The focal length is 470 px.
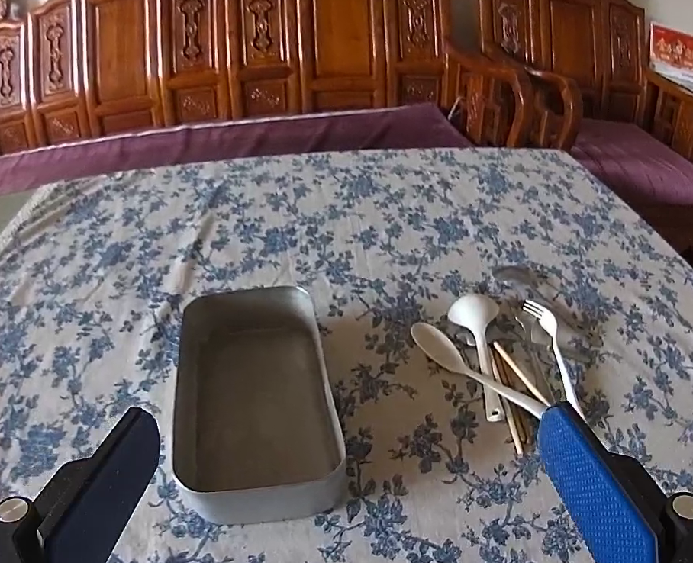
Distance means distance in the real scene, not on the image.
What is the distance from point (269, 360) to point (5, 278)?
1.407ft

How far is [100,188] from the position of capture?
0.74m

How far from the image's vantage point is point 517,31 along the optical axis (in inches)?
51.99

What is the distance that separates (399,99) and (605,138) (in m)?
0.66

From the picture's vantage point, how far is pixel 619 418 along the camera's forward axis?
1.208 feet

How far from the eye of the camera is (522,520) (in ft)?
0.99

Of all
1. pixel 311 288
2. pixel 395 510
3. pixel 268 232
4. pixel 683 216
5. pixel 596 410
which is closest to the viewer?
pixel 395 510

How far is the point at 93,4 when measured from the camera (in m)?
1.14

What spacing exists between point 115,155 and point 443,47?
1030 millimetres

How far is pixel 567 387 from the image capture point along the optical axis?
15.33 inches

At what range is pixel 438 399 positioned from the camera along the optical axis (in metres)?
0.40

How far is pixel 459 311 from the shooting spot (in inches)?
18.22

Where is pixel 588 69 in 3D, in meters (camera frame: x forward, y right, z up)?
(1.373, 0.850, 0.746)

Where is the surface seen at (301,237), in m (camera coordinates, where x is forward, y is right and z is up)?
(0.603, -0.058, 0.057)

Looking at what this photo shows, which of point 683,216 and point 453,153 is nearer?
point 453,153

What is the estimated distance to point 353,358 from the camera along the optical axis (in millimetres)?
441

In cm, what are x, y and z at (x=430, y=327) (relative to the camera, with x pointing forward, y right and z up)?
(44.7, 8.1, -4.5)

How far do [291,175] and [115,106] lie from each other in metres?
0.92

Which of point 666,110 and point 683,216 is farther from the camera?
point 666,110

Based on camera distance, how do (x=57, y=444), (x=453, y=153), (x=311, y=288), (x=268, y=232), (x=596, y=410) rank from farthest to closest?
(x=453, y=153), (x=268, y=232), (x=311, y=288), (x=596, y=410), (x=57, y=444)

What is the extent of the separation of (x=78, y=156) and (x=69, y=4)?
0.55m

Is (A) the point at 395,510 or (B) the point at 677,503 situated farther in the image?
(A) the point at 395,510

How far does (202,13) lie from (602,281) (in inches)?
51.51
